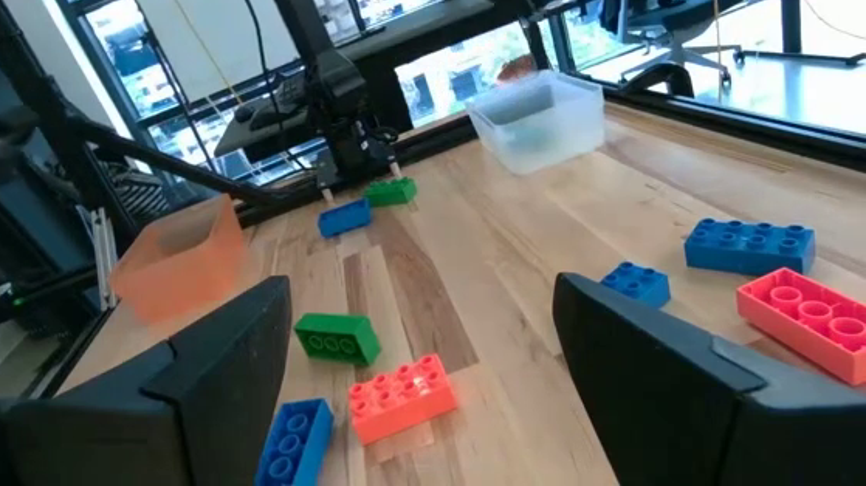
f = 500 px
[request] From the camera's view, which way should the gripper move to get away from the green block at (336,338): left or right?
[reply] right
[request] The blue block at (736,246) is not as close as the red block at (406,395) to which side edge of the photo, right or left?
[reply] left
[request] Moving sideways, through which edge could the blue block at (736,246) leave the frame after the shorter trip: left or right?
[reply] right
